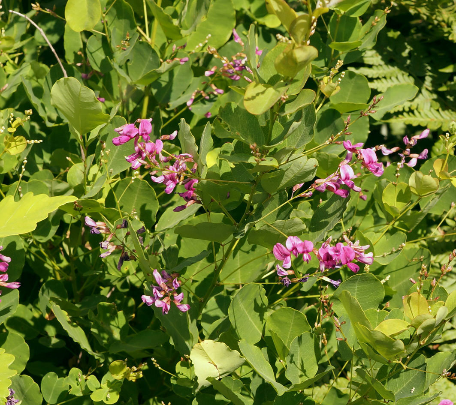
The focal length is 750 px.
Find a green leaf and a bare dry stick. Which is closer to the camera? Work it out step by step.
Green leaf: pixel (249, 312), depth ≈ 39.2 cm
Bare dry stick: pixel (45, 39), depth ≈ 49.2 cm
Depths: 39.2 < 49.2
Closer to the camera: green leaf
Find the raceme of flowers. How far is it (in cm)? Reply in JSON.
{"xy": [322, 255], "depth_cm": 36.6}
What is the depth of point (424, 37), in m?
0.59
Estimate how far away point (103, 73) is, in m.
0.48
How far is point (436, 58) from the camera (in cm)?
58.4
